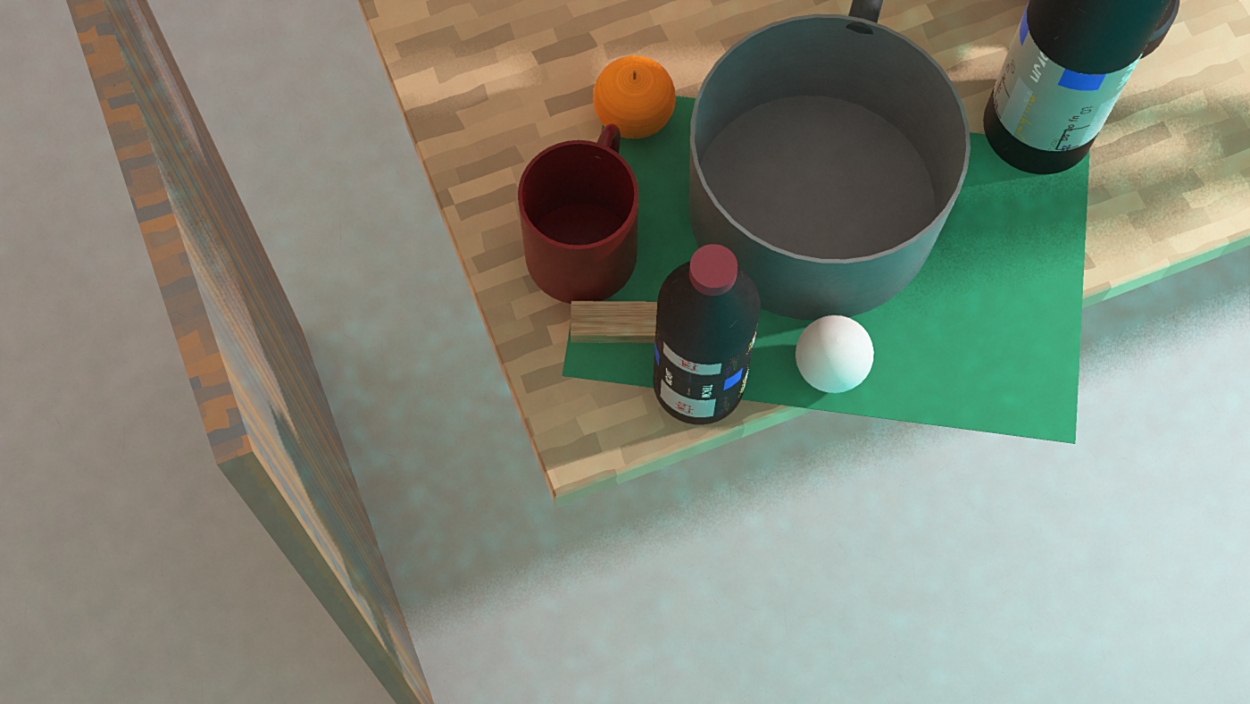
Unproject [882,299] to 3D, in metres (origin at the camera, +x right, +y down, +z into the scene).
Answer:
(0.194, -0.039, 1.294)

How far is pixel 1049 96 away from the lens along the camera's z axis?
1239 mm

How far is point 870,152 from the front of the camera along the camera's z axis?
4.417 ft

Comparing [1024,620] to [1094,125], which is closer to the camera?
[1094,125]

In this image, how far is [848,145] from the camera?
1349 mm

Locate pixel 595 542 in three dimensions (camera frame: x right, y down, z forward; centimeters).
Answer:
(-3.5, 22.8, 205.3)

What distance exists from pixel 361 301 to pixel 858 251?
3.240ft

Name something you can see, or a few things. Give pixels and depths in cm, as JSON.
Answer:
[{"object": "block", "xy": [612, 322], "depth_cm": 128.2}, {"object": "mug", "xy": [579, 213], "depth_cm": 132.7}]

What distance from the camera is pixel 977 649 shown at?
6.591 feet

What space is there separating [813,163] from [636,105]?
150mm

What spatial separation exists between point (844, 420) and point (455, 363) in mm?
485

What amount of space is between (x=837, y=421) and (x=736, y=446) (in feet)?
0.425

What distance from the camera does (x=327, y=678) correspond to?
6.544 ft

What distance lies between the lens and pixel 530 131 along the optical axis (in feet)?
4.454

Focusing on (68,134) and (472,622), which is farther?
(68,134)

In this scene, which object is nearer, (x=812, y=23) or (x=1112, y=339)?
(x=812, y=23)

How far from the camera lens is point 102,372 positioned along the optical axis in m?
2.127

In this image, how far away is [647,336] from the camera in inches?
50.40
